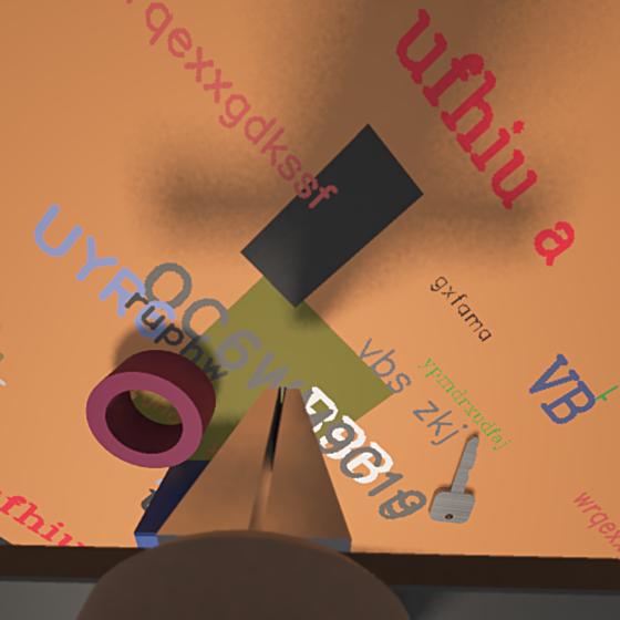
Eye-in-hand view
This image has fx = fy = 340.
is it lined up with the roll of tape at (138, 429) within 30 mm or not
No.

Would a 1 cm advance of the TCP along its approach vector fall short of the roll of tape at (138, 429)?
Yes.

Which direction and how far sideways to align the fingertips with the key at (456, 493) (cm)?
8.1 cm to the right.

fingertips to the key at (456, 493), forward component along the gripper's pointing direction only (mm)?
About 22 mm.

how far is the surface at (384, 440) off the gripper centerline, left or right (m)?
0.044 m to the right.

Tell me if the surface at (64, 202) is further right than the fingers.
No.

